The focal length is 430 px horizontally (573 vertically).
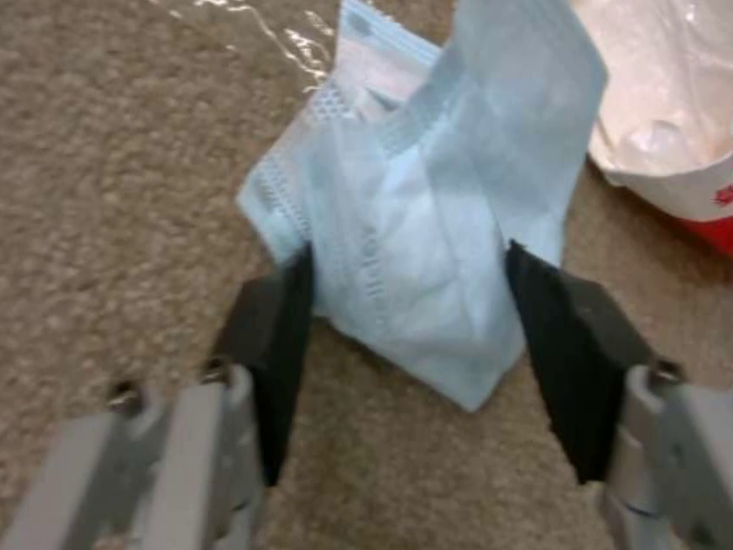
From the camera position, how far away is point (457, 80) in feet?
0.433

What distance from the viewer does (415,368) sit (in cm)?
14.8

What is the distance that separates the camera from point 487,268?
14.3 cm

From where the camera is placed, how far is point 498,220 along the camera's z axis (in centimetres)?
14.7

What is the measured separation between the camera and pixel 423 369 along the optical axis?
150 mm

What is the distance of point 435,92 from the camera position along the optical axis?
13.4cm
